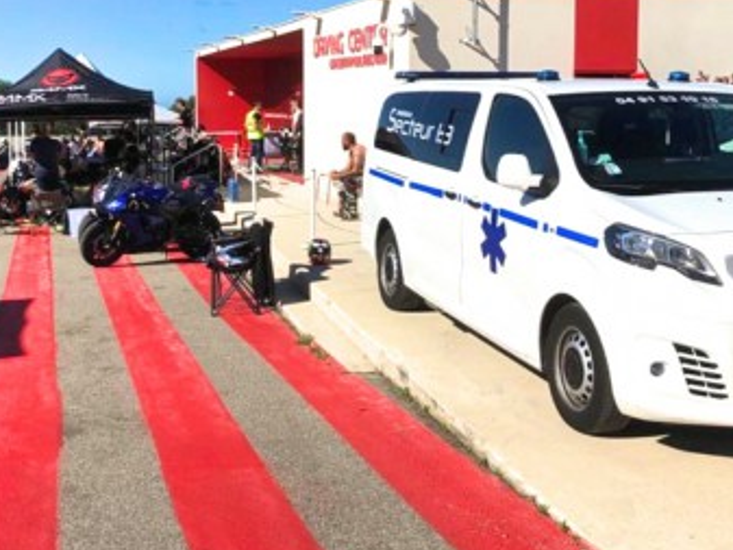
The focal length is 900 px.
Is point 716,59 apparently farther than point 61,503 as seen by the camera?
Yes

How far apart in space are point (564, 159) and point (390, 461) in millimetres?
2040

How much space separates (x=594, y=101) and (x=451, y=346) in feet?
7.27

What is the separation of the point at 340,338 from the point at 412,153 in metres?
1.73

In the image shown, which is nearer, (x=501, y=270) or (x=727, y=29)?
(x=501, y=270)

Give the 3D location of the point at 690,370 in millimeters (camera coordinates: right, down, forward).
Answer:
(1571, 457, 4477)

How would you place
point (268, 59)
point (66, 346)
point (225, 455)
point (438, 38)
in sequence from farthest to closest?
point (268, 59) > point (438, 38) > point (66, 346) > point (225, 455)

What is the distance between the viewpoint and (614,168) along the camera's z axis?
5285mm

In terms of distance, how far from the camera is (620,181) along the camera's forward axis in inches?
203

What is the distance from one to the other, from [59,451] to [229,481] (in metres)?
1.16

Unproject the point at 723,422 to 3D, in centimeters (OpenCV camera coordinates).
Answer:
(171, 70, 447)

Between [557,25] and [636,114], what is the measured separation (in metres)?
11.4

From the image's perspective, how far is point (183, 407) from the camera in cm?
615

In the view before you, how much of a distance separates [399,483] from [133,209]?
25.6 feet

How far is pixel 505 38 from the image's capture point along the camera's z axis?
1597cm

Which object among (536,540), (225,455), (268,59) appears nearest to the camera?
(536,540)

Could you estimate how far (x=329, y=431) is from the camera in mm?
5669

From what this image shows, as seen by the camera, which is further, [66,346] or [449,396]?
[66,346]

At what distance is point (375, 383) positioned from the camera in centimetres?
668

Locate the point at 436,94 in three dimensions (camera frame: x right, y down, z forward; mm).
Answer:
(584, -1516, 7477)

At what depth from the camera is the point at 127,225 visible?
1168cm

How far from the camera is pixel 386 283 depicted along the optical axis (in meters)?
8.26

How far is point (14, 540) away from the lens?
4.21 meters
